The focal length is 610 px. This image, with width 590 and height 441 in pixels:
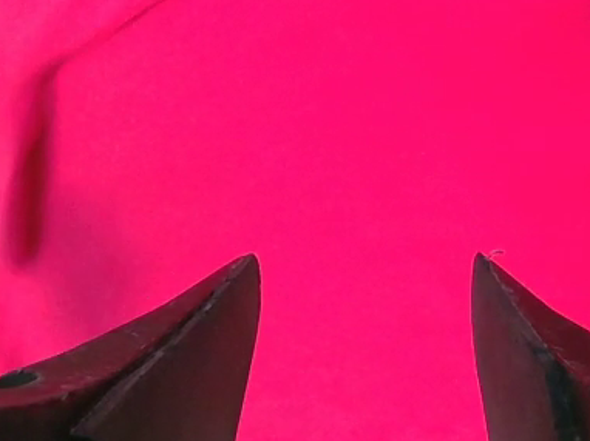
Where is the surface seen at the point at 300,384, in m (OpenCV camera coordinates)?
(0.004, 0.084, 0.318)

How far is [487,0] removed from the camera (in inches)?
8.12

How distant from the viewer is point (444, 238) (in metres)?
0.245

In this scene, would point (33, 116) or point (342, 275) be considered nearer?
point (342, 275)

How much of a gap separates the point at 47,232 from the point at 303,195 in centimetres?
20.3

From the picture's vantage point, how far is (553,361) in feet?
0.260

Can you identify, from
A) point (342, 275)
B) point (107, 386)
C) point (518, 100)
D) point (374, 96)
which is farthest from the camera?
point (342, 275)

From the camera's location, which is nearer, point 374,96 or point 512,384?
point 512,384

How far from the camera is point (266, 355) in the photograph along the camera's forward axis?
0.326m

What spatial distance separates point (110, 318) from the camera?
0.394 m

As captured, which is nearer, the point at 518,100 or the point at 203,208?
the point at 518,100

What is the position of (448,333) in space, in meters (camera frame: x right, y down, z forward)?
(0.066, 0.049, 0.257)

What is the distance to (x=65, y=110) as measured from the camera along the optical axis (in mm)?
357

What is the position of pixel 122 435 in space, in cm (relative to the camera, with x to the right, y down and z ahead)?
(-2.1, 2.6, 7.9)

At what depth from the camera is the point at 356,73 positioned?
24.6 centimetres

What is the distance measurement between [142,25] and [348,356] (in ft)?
0.623

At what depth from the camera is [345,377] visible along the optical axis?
0.299 metres

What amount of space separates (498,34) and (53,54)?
0.795 feet

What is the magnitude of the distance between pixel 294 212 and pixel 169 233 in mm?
86

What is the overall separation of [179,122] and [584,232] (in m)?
0.198

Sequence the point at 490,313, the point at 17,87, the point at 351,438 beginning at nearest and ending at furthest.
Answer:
the point at 490,313, the point at 351,438, the point at 17,87

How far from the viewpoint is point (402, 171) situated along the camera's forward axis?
0.247m

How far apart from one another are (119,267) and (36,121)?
9.7 centimetres
